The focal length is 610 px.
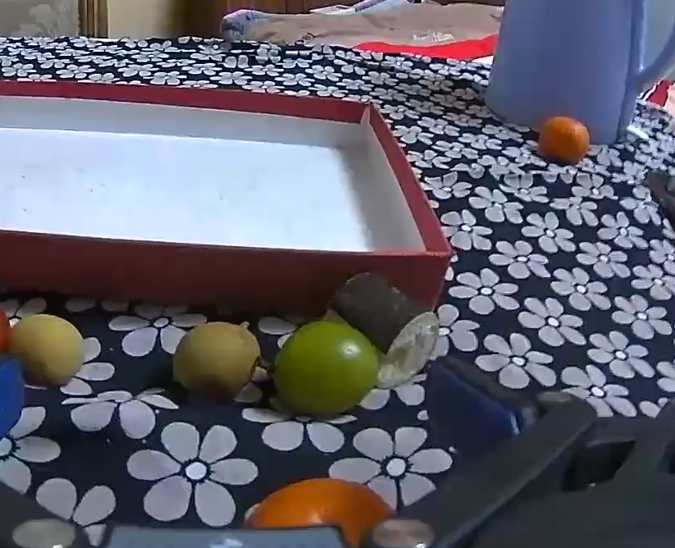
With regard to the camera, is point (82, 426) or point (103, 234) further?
point (103, 234)

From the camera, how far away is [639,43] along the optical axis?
0.50 metres

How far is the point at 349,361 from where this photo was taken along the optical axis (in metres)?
0.20

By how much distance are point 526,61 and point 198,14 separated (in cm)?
94.5

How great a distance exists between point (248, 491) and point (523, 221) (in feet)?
0.83

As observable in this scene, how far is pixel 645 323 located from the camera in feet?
0.95

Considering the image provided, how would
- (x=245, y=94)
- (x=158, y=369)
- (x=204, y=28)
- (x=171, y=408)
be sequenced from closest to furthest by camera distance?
1. (x=171, y=408)
2. (x=158, y=369)
3. (x=245, y=94)
4. (x=204, y=28)

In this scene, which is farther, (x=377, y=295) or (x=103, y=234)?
(x=103, y=234)

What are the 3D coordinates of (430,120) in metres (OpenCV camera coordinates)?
(0.084, -0.132, 0.522)

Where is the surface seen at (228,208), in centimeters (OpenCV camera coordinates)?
(-5.9, -3.5, 32.6)

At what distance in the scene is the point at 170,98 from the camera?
0.38 meters

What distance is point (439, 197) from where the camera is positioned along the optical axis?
0.38 m

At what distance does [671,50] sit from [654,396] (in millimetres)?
395

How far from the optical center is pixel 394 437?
0.643 feet

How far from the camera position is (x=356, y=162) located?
1.302 feet

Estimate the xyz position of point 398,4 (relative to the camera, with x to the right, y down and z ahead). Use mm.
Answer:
(187, -727, 1559)

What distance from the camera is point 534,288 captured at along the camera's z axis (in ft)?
1.00

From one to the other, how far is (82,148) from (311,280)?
0.21 metres

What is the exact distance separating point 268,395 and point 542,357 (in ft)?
0.39

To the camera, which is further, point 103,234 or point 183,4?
point 183,4

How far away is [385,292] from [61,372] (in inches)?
4.82

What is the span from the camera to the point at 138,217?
0.999 ft

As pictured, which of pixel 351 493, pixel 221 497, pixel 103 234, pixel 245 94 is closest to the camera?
pixel 351 493
